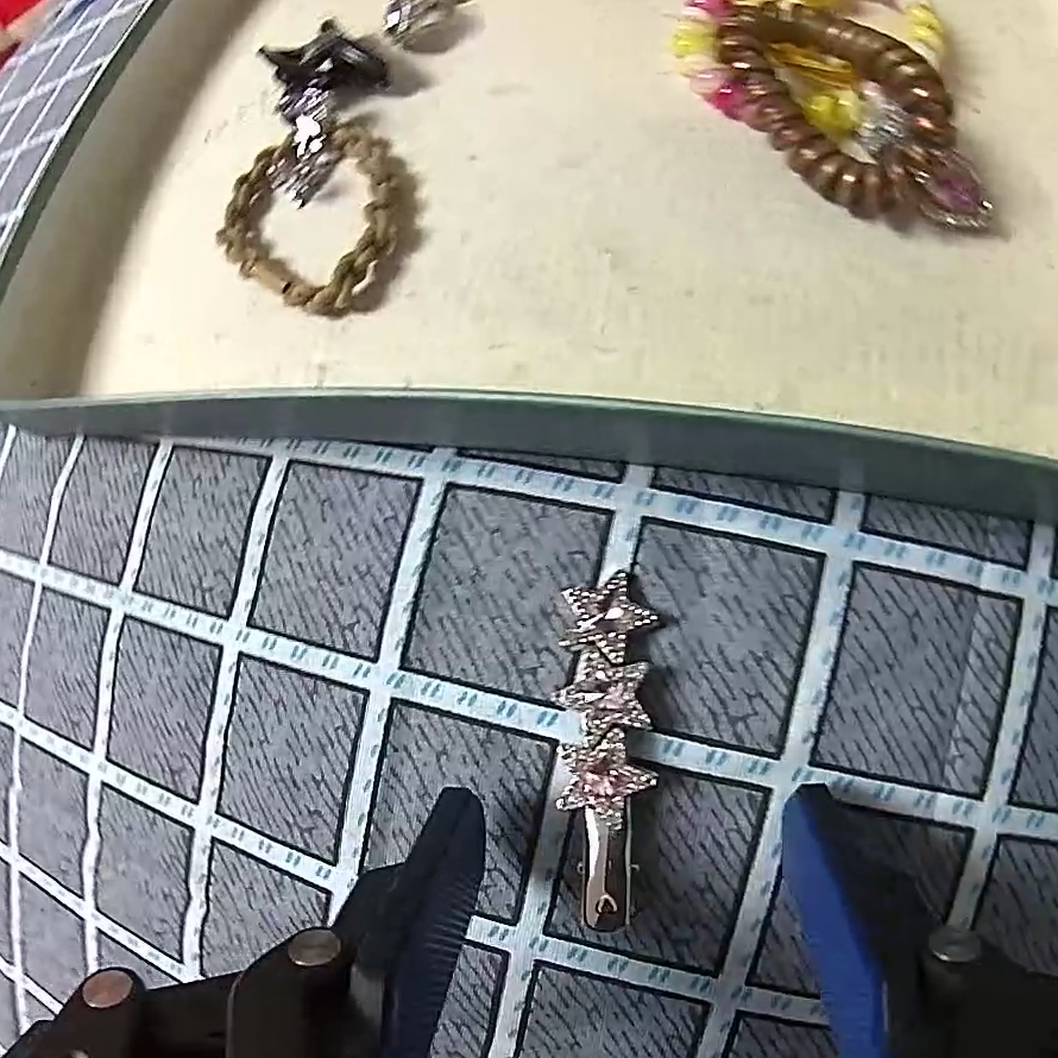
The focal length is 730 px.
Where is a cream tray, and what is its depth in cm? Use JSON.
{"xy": [619, 275], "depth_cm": 13.4}
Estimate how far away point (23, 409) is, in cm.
12.4
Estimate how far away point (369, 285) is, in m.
0.142
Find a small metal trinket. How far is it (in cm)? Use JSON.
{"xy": [605, 688], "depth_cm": 12.6}
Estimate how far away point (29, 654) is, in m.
0.153
